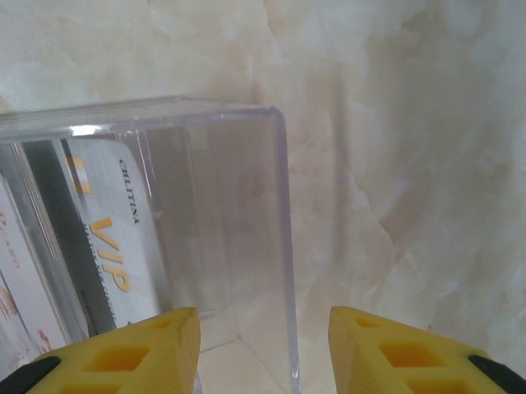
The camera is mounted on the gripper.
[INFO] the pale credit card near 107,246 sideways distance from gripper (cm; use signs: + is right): -4.8
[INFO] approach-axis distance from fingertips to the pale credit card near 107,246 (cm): 1.4
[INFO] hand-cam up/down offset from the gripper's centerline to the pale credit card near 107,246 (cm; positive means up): 1.7
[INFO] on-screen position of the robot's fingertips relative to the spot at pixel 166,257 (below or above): below
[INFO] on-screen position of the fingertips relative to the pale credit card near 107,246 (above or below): below
